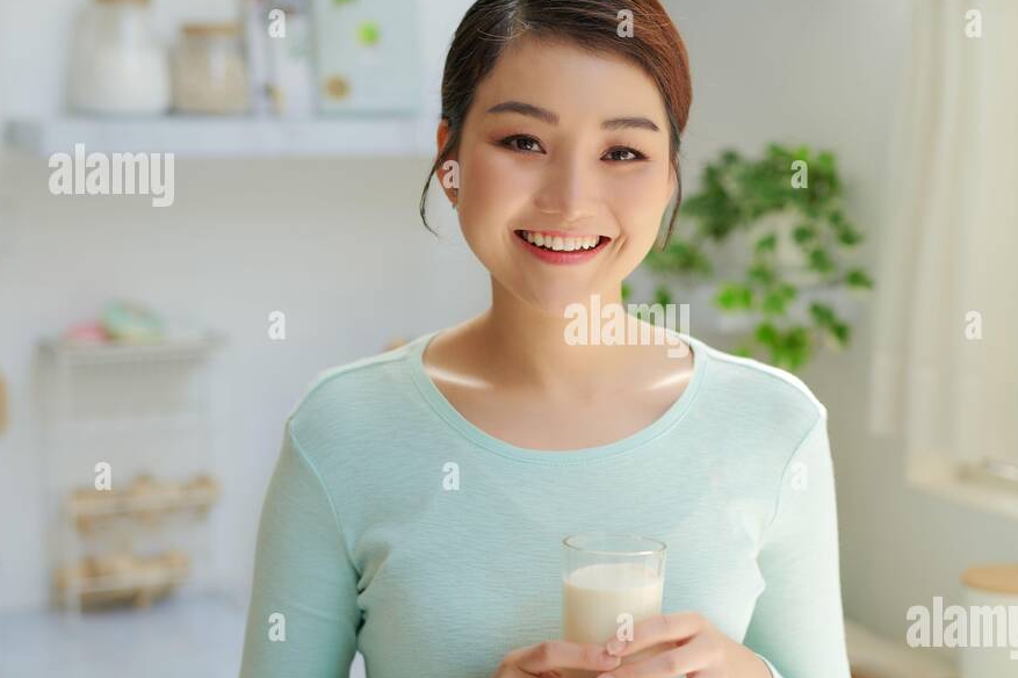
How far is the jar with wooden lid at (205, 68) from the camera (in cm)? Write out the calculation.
Edges: (210, 21), (210, 115)
Actual size ≈ 13.9 cm
Apparent size = 115 - 21 = 94 px
Focal length ≈ 1660 px
Distance from the camera = focal length × actual size / apparent size = 1660 × 13.9 / 94 = 245.5 cm
